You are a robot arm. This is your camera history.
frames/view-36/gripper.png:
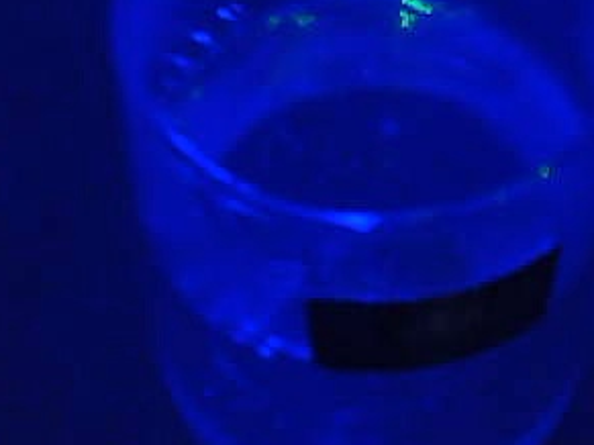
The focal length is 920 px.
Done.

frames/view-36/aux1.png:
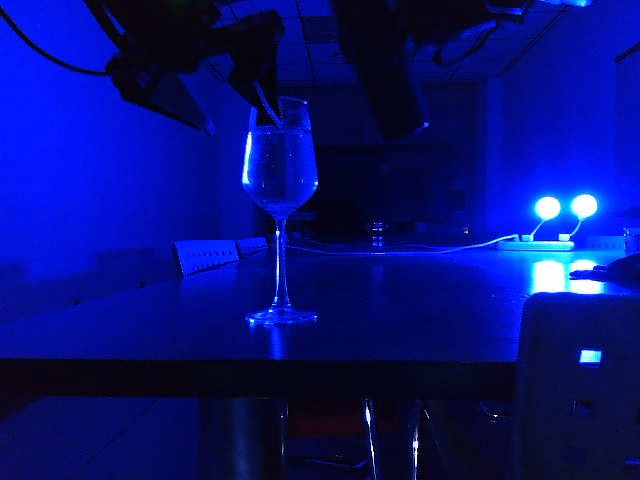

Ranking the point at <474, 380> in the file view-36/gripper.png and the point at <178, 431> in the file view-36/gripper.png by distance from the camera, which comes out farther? point at <178, 431> in the file view-36/gripper.png
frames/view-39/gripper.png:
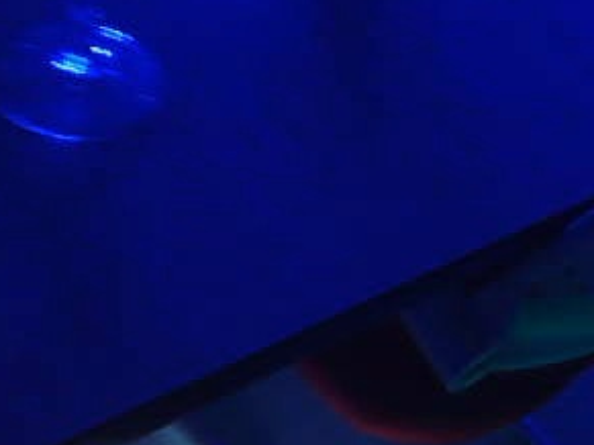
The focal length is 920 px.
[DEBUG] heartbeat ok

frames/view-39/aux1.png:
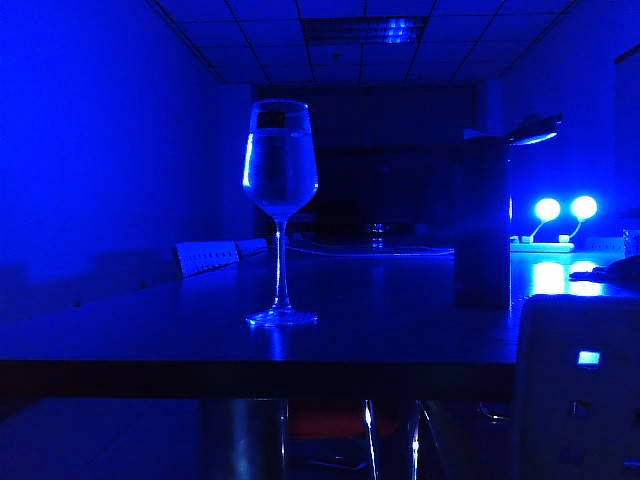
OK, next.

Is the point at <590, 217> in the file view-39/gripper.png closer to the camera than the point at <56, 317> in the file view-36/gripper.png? No
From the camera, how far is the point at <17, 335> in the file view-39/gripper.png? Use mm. 358
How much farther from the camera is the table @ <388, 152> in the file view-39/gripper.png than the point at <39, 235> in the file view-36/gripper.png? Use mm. 108
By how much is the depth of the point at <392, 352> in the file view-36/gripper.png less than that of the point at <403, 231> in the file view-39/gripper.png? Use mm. 321
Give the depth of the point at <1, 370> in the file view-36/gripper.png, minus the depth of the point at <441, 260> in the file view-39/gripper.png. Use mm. -98
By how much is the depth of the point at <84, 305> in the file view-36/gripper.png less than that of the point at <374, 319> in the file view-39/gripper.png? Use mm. 81
